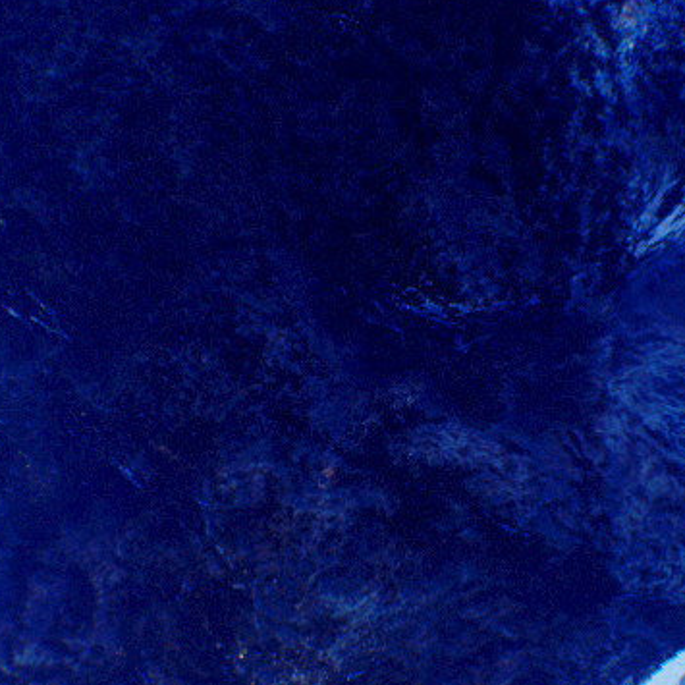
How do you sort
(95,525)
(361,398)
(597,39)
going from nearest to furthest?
1. (597,39)
2. (361,398)
3. (95,525)

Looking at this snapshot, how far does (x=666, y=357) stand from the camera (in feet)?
13.1

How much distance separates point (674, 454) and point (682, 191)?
1495mm

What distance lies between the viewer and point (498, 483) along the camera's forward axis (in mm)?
3272

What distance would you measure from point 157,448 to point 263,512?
2.94 ft

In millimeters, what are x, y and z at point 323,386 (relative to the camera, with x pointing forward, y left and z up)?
(3607, 108, -279)

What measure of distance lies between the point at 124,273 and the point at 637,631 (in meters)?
3.87

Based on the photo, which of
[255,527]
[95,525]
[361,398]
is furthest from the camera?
[95,525]

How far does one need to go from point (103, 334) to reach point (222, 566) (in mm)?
1624

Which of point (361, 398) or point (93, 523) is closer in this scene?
point (361, 398)

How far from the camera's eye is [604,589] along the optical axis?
3.31 metres

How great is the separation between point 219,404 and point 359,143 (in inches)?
61.1

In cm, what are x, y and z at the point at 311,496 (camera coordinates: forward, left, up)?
(333, 17, -87)

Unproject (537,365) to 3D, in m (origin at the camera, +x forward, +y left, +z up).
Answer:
(3.42, -1.09, -0.15)

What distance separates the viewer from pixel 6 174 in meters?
3.76

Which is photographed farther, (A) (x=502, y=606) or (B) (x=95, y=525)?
(B) (x=95, y=525)

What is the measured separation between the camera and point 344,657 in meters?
3.15

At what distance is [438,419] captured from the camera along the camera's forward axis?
3424 millimetres

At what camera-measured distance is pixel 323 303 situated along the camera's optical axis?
11.9 ft

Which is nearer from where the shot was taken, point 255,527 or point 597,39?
point 597,39

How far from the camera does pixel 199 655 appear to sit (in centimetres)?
347

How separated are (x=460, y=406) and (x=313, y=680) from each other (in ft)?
5.68

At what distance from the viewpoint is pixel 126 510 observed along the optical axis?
13.8 ft
